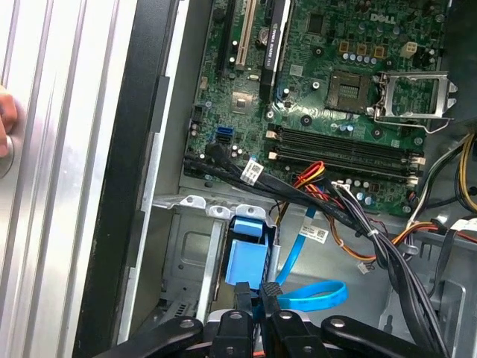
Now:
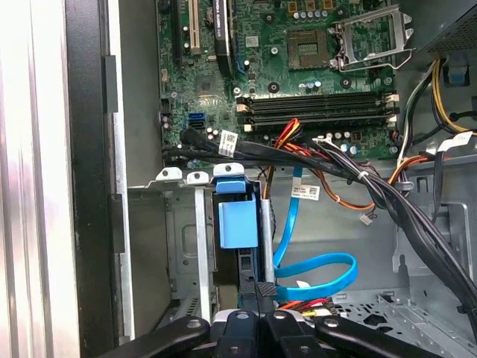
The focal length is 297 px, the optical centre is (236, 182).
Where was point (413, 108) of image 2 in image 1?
[436, 174]
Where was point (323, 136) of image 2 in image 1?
[343, 182]
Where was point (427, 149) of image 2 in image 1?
[439, 216]
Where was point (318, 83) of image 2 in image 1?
[350, 128]
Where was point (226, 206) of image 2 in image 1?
[239, 245]
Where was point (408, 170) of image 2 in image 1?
[416, 234]
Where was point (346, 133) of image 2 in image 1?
[365, 183]
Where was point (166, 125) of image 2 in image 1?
[194, 133]
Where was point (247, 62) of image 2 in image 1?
[286, 90]
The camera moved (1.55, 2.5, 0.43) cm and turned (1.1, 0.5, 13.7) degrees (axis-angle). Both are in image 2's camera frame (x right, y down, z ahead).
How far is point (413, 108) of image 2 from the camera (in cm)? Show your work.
Match in image 1: (436, 174)
Lens distortion: small
With the camera's turn undone = (436, 174) rotated by (-1.1, -0.5, -13.7) degrees = (425, 133)
Parallax in y = 133 - 108 = 25 px
Pixels from centre = 133 - 182 = -49 px
Depth = (focal length · move down - pixels from centre · move ahead) / parallax = (297 · 2.5 - (-49) · 0.43) / 25 = (742.5 - (-21.07)) / 25 = 763.57 / 25 = 30.5 cm
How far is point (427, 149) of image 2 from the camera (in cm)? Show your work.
Match in image 1: (439, 216)
Lens distortion: small
With the camera's turn undone = (439, 216) rotated by (-1.1, -0.5, -13.7) degrees = (438, 173)
Parallax in y = 173 - 149 = 24 px
Pixels from centre = 173 - 182 = -9 px
Depth = (focal length · move down - pixels from centre · move ahead) / parallax = (297 · 2.5 - (-9) · 0.43) / 24 = (742.5 - (-3.87)) / 24 = 746.37 / 24 = 31.1 cm
